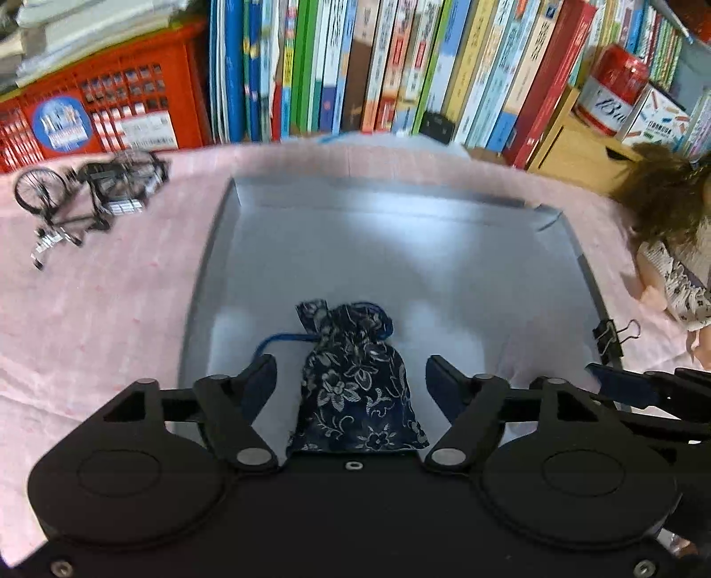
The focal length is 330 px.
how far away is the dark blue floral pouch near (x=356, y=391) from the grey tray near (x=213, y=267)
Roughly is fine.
0.12 m

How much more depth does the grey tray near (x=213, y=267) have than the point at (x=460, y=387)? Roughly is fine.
0.10 m

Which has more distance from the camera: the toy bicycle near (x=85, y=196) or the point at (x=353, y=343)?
the toy bicycle near (x=85, y=196)

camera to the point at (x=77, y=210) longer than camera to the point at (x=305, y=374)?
yes

